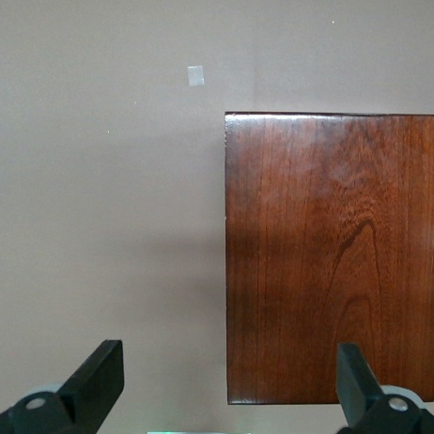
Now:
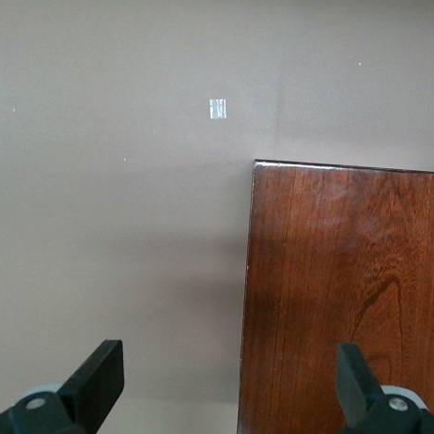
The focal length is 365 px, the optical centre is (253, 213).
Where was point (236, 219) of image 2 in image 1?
[221, 184]
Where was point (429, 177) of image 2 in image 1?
[396, 119]
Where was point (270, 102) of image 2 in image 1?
[246, 66]
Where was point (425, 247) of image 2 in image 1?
[396, 188]
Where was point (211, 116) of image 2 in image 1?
[190, 84]
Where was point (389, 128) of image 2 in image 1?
[366, 85]
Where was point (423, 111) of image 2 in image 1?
[399, 66]
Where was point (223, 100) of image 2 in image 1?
[200, 67]
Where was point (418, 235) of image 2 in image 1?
[389, 177]
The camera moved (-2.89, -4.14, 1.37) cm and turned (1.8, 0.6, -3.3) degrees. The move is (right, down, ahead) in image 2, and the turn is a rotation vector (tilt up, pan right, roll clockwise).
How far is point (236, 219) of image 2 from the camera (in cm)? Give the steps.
Same point in image 1: (221, 184)
Lens distortion: small
Corrected for the turn = (221, 184) rotated by (-1.8, -0.6, 3.3) degrees = (219, 194)
Shift in y = 194 - 219 = -25 px
Pixels from centre = 194 - 213 = -19 px
Depth = (focal length × move down - pixels from centre × move ahead) / shift = (365 × (-4.14) - (-19) × 1.37) / (-25) = (-1511.1 - (-26.03)) / (-25) = -1485.07 / (-25) = 59.4 cm
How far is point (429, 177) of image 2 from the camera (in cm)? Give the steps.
Same point in image 1: (396, 119)
Lens distortion: small
Corrected for the turn = (396, 119) rotated by (-1.8, -0.6, 3.3) degrees = (395, 140)
Shift in y = 140 - 177 = -37 px
Pixels from centre = 140 - 213 = -73 px
Depth = (focal length × move down - pixels from centre × move ahead) / shift = (365 × (-4.14) - (-73) × 1.37) / (-37) = (-1511.1 - (-100.01)) / (-37) = -1411.09 / (-37) = 38.1 cm
